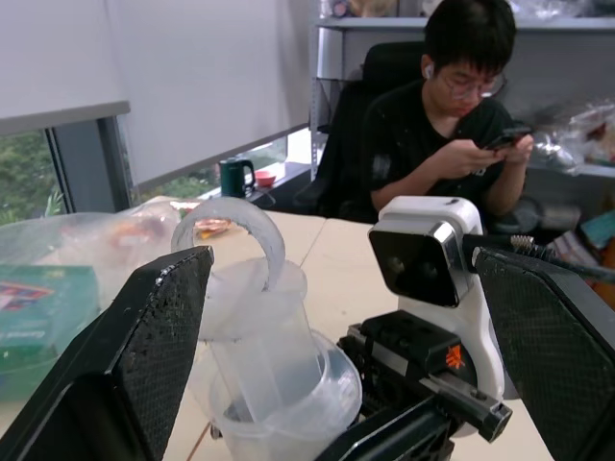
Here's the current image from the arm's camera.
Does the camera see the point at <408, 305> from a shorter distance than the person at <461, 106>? yes
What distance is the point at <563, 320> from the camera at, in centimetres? roughly 6.7 centimetres
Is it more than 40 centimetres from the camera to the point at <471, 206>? no
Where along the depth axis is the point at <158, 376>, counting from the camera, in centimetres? roughly 6.9 centimetres
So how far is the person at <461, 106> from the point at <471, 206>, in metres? roughly 0.834 metres
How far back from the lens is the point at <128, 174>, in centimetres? roughly 94.8 centimetres
